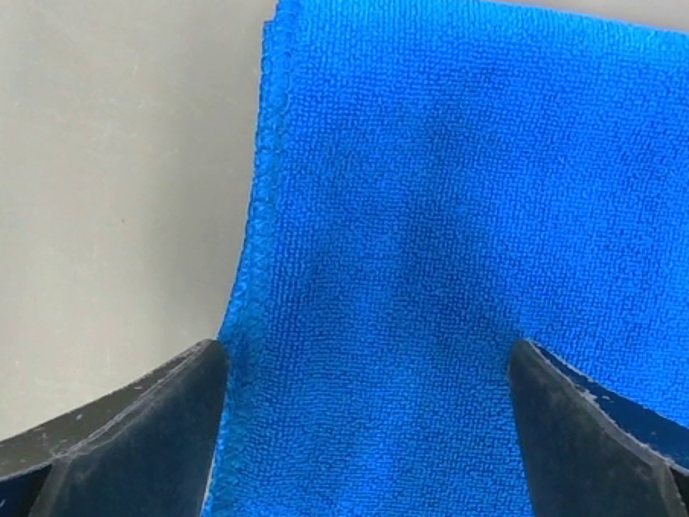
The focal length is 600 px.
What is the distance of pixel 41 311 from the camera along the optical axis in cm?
16.3

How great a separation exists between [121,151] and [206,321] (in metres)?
0.049

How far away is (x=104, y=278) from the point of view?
161 millimetres

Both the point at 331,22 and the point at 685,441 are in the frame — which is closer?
the point at 685,441

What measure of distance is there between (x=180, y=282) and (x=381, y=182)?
0.197 ft

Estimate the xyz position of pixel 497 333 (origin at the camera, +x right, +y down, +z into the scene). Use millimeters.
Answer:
(38, 18, 144)

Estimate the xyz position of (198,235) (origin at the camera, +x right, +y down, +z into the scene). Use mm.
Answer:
(-38, -6, 159)

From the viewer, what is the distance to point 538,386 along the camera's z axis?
0.397 ft

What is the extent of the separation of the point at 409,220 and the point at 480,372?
0.134ft

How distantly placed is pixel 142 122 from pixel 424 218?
0.252ft

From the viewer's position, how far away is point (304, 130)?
0.469 ft

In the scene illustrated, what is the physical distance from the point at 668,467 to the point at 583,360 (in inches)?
2.99

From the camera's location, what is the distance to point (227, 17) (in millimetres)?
155

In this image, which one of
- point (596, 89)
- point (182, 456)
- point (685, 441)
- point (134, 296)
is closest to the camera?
point (685, 441)

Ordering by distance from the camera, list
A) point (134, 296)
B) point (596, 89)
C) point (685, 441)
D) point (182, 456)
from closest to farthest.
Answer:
1. point (685, 441)
2. point (182, 456)
3. point (596, 89)
4. point (134, 296)

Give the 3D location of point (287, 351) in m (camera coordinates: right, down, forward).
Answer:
(-0.013, 0.022, 0.142)

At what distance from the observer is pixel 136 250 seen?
0.526 ft

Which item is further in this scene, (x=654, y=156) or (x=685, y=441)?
(x=654, y=156)

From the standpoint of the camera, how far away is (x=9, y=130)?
159 mm

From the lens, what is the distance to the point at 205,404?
131mm

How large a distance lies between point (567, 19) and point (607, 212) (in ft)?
0.155

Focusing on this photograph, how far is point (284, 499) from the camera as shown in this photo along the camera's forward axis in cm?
14.5

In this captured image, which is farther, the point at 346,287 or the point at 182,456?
the point at 346,287
